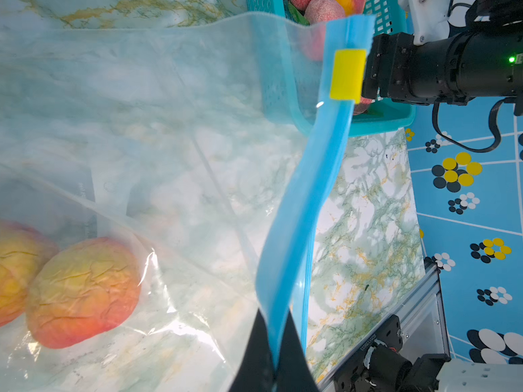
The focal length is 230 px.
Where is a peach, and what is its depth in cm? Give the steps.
Pixel: (84, 290)
Edge pixels: (63, 250), (98, 334)
Span in the image = √((98 - 63)² + (334 - 250)²) = 91 px
Real span ≈ 7.1 cm
Depth = focal length · real span / span in the image = 230 · 7.1 / 91 = 17.9 cm
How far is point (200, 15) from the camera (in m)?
0.292
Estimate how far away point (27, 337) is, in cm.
19.7
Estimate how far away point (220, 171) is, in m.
0.298
